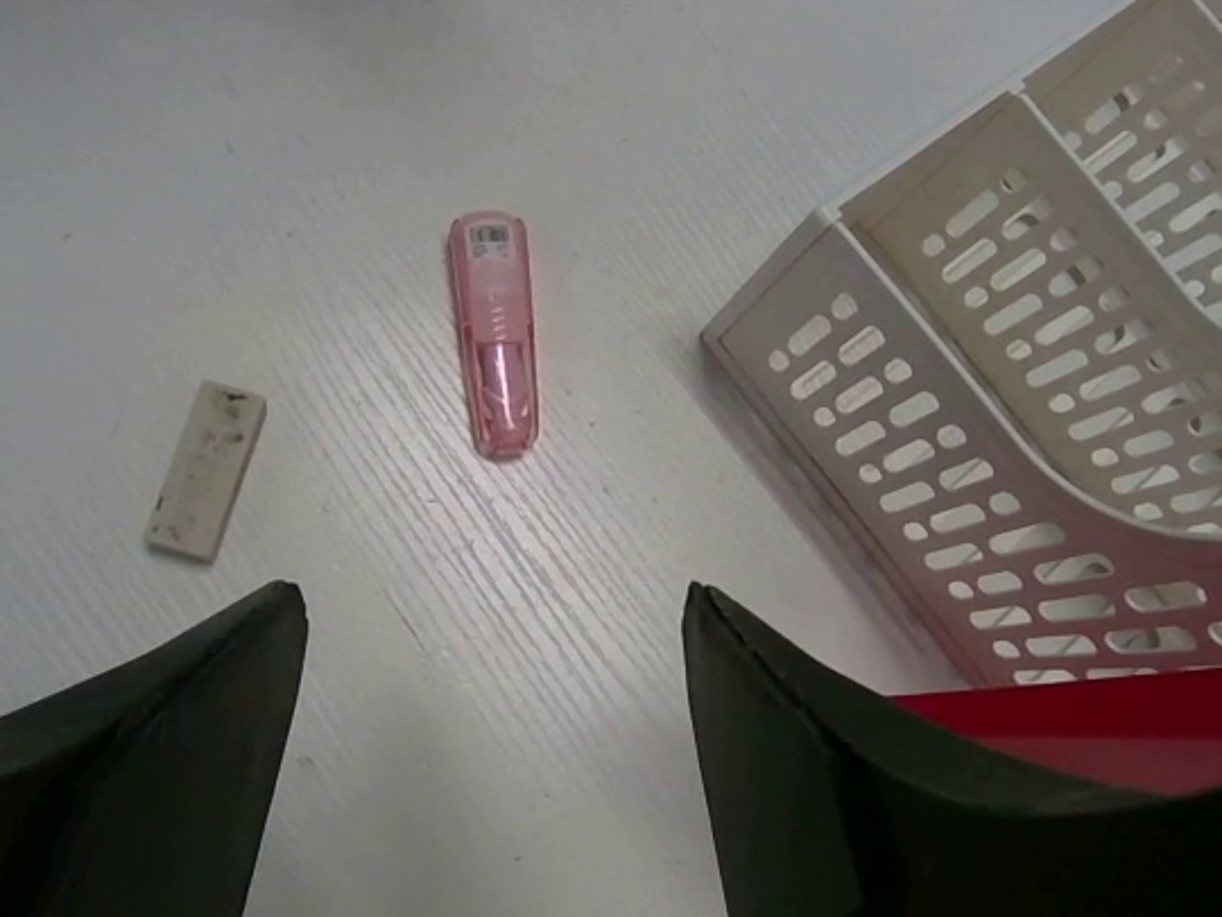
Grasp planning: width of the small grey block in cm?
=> 2.3 cm.
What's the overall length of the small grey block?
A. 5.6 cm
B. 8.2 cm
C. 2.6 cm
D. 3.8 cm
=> A
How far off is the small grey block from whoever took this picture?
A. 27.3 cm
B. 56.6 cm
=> A
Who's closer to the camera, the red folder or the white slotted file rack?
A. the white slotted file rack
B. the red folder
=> B
